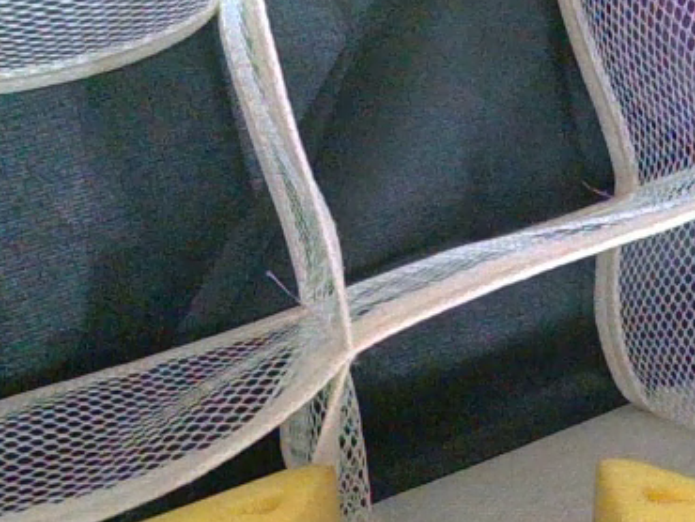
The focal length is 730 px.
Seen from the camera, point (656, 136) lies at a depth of 15.0 centimetres.
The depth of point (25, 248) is 16.0 centimetres.
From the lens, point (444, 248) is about 17.1 centimetres away.
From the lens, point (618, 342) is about 16.6 centimetres away.
